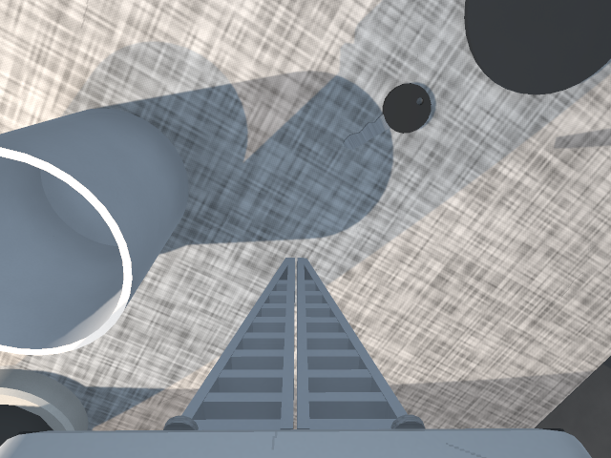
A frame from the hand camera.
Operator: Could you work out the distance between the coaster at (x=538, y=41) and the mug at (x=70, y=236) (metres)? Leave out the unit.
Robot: 0.276
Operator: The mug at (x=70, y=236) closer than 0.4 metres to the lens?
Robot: Yes
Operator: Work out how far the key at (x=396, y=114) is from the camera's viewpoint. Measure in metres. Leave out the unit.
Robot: 0.225
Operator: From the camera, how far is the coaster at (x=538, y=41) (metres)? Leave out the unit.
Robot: 0.213
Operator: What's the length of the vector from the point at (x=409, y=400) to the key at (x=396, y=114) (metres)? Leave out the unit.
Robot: 0.214
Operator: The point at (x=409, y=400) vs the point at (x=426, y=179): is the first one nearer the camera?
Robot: No
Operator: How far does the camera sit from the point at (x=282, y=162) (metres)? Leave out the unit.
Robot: 0.235
